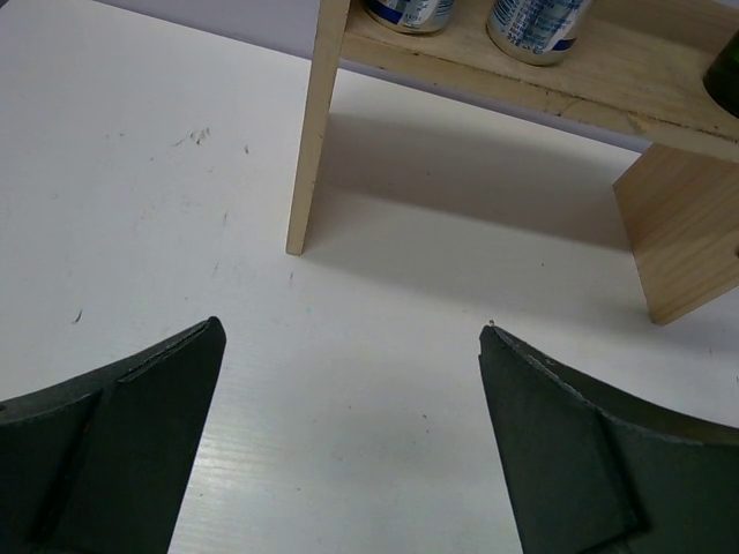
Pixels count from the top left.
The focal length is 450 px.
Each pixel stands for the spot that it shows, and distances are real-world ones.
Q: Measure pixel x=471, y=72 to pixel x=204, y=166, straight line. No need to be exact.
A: 29 centimeters.
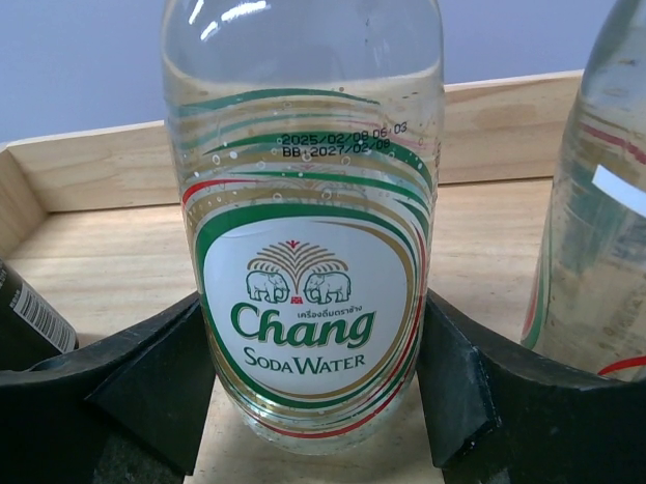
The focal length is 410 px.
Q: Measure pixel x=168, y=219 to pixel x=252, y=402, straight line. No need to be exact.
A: 19 centimeters.
